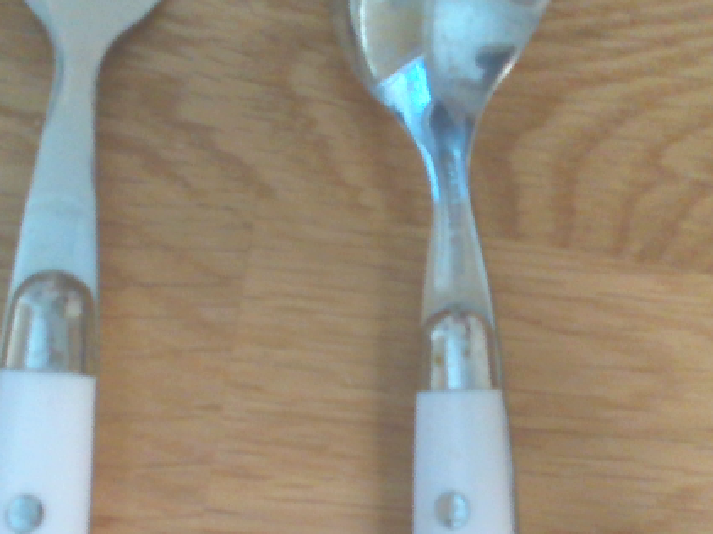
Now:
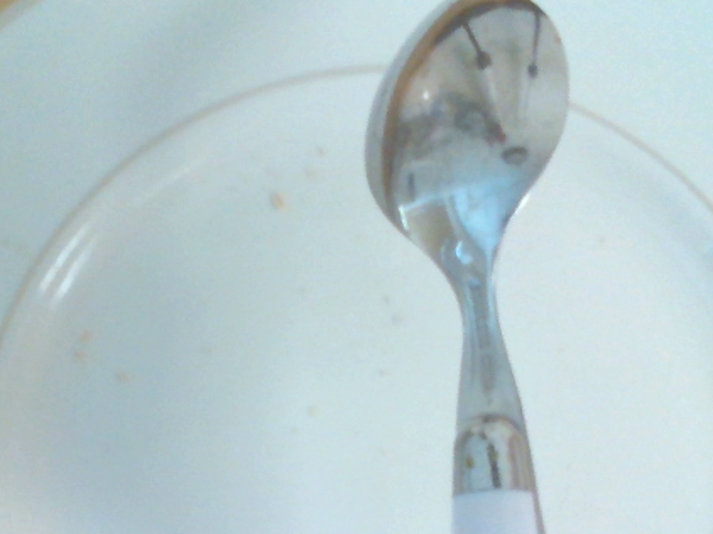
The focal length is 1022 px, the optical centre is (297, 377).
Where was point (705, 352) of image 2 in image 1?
out of view
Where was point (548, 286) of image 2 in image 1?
out of view
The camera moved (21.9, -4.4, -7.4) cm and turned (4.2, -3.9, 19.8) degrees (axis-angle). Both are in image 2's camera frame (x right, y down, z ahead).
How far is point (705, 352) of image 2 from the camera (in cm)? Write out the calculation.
In image 1: out of view, so can't triangulate
Depth by eye ≈ 22.6 cm
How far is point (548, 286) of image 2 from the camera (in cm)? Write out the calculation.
In image 1: out of view, so can't triangulate
Depth by eye ≈ 22.7 cm
